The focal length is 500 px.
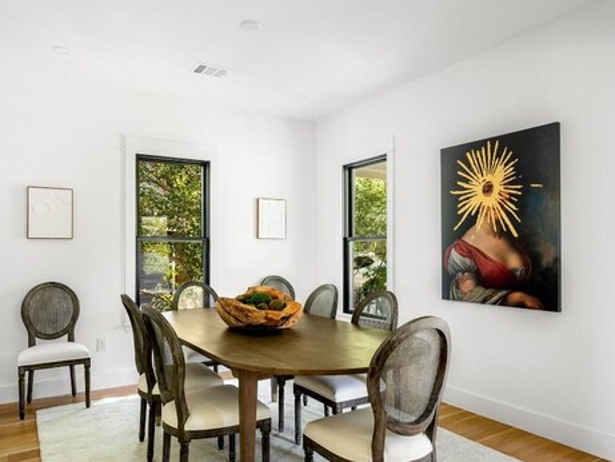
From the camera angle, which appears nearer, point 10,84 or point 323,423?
point 323,423

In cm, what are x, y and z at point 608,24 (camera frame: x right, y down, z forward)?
(181, -123, 298)

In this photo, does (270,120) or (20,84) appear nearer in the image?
(20,84)

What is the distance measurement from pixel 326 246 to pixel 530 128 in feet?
8.95

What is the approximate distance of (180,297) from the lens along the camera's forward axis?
14.6 feet

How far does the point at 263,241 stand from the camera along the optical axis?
5447 millimetres

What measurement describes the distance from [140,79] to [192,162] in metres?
0.98

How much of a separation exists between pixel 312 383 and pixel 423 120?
2558mm

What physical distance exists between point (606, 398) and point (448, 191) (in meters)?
1.81

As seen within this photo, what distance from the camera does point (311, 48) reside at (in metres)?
3.73

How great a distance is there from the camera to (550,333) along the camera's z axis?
128 inches

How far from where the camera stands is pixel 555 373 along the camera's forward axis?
3.22m

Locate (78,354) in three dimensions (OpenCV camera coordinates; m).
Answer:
(-1.80, 0.97, 3.92)

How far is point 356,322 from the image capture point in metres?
3.31

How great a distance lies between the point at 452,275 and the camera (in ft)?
12.8

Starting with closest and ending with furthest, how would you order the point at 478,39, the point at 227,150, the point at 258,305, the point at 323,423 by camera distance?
the point at 323,423
the point at 258,305
the point at 478,39
the point at 227,150

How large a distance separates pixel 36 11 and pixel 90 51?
62 cm

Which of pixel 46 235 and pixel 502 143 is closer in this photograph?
pixel 502 143

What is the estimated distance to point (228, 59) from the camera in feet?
12.9

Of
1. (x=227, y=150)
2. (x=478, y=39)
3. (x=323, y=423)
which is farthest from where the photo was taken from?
(x=227, y=150)

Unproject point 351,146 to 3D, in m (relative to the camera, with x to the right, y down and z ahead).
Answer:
(0.46, -0.89, 5.25)

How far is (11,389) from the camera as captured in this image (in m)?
4.12

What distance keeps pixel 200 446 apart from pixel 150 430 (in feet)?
1.22
